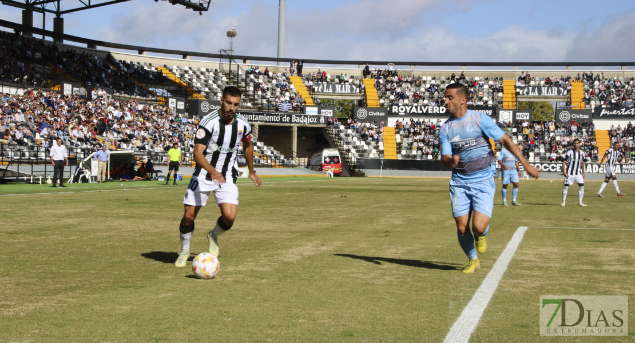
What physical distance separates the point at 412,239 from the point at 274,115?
159ft

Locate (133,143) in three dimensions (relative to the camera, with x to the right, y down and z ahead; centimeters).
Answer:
(-1173, -176, 3966)

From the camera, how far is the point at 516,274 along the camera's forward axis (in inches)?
287

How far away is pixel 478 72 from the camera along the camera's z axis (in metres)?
70.2

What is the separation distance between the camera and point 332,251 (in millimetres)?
9172

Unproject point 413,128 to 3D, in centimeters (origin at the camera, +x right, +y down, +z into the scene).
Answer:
(939, -421, 6081)

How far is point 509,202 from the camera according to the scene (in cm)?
2180

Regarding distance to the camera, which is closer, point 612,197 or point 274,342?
point 274,342

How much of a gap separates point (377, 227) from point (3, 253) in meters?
7.19

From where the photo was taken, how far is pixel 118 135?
39531mm

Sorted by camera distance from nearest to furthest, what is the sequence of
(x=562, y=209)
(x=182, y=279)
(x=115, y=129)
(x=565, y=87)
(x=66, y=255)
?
(x=182, y=279) → (x=66, y=255) → (x=562, y=209) → (x=115, y=129) → (x=565, y=87)

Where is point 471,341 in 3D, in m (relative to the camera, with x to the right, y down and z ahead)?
(1.10, 1.21, 4.45)

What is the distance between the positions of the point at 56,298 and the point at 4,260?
2.58 metres

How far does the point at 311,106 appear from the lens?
60.6 m

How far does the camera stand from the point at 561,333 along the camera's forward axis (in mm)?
4715

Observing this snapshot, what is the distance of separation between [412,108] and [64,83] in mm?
33710

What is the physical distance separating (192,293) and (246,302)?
2.27 feet

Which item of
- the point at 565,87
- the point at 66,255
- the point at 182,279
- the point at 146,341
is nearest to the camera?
the point at 146,341

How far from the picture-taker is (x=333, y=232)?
11.9 meters

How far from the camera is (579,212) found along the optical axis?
693 inches

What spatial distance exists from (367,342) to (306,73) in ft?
221

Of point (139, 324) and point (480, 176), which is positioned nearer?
point (139, 324)

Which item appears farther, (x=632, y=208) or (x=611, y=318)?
(x=632, y=208)
